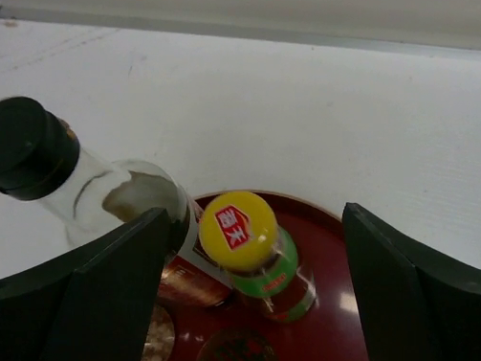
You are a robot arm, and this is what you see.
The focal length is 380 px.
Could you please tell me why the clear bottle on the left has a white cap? The cap on the clear bottle at the left is actually black.
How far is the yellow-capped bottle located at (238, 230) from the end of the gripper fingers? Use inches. Roughly 0.7 in
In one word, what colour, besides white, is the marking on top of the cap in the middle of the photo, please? Red
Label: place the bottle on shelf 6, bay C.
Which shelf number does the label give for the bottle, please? Shelf 6
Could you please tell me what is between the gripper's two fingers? A yellow-capped bottle
